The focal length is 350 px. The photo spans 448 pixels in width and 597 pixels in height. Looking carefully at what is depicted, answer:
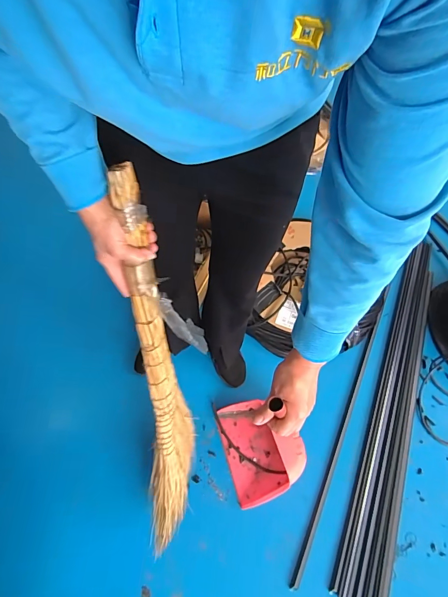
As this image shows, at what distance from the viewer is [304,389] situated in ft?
1.575

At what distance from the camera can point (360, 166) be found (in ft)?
0.925

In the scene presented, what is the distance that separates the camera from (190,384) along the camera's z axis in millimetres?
1104

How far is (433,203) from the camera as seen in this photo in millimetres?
308

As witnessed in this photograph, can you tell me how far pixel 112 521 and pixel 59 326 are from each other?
4.653ft

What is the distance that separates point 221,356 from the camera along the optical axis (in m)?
1.099

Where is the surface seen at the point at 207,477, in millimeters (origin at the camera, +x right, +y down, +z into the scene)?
(-48, 509, 1001)

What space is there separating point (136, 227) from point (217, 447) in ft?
2.523

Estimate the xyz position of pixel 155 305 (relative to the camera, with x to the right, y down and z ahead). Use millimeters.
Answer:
(-111, 11, 574)

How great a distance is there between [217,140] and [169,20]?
17.4 centimetres

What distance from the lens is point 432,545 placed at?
917 millimetres

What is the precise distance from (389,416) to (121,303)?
158.0 centimetres

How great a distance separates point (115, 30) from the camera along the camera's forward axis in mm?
229

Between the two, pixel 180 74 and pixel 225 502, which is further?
pixel 225 502

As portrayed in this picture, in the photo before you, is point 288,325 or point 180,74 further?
point 288,325

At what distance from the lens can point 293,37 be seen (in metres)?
0.227

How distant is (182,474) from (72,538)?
0.504 meters

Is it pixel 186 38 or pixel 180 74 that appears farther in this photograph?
pixel 180 74

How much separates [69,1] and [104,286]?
2.021 m

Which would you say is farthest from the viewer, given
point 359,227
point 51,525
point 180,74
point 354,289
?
point 51,525

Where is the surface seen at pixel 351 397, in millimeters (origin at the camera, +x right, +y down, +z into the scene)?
(400, 311, 1103)

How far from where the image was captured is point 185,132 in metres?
0.356

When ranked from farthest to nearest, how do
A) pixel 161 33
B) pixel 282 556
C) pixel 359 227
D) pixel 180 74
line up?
pixel 282 556
pixel 359 227
pixel 180 74
pixel 161 33
